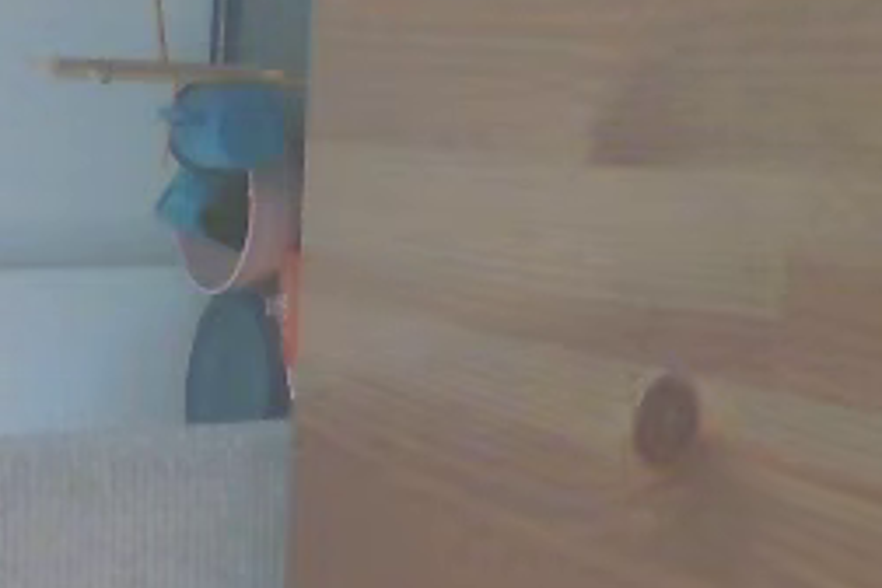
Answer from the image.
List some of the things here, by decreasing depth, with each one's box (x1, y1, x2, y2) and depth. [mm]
pink bucket: [175, 164, 301, 294], 1891 mm
blue plastic bag: [161, 84, 290, 172], 1831 mm

